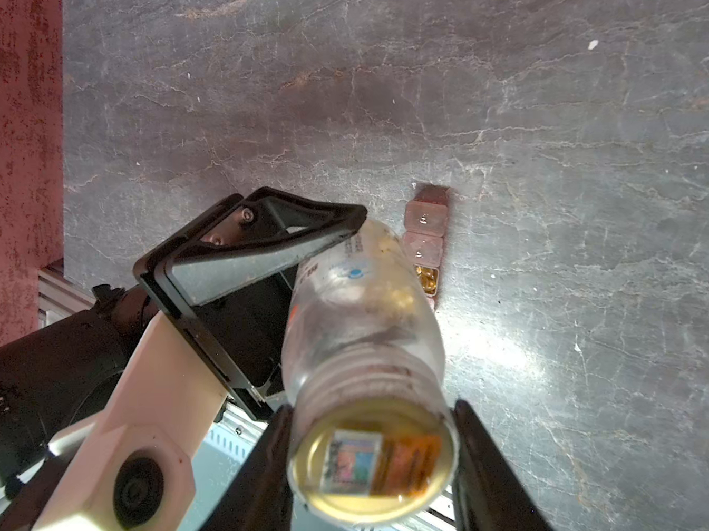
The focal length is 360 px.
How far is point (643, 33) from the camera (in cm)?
27.6
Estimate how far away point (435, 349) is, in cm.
10.2
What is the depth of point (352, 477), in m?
0.080
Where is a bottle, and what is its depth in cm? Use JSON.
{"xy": [375, 433], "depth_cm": 7.8}
